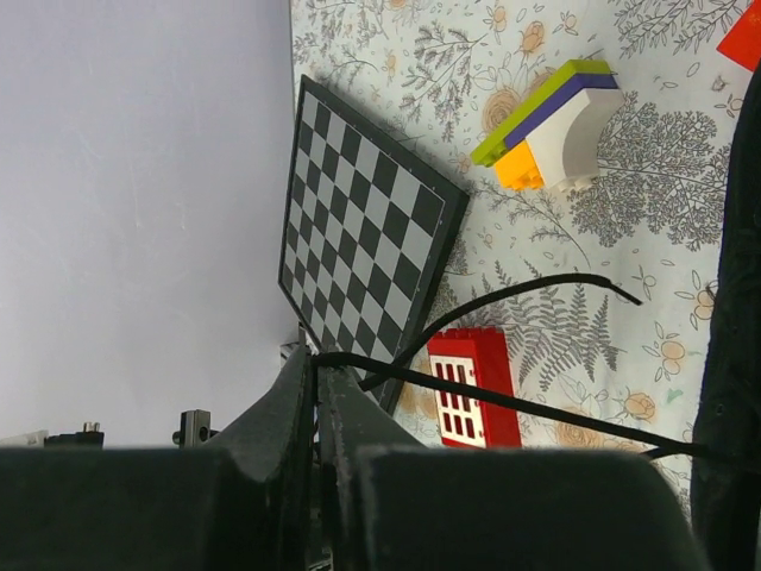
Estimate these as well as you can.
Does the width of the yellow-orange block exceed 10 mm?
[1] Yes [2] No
1
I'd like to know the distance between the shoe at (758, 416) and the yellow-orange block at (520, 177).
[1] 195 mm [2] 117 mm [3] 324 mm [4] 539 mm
1
